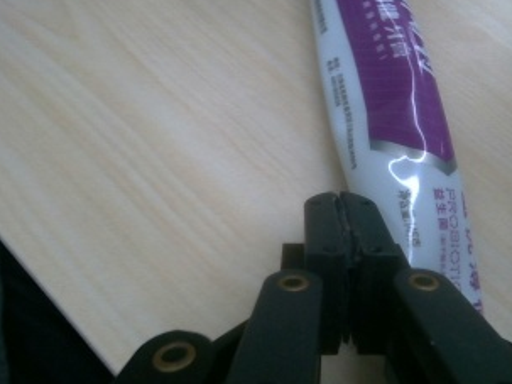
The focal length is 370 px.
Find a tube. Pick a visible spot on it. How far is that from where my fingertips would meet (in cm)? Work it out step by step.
Where the fingertips would meet: pixel (330, 219), depth ≈ 11.2 cm
Tube: pixel (387, 97), depth ≈ 12.2 cm
Forward = object depth - fingertip depth = 12.2 - 11.2 = 1.0 cm
Right of the fingertips ≈ 2.0 cm
Down from the fingertips ≈ -4.0 cm
Distance = √(forward² + right² + down²) = √(1.0² + 2.0² + (-4.0)²) = 4.6 cm
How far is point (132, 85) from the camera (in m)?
0.138
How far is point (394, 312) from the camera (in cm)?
7.0
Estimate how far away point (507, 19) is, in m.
0.165
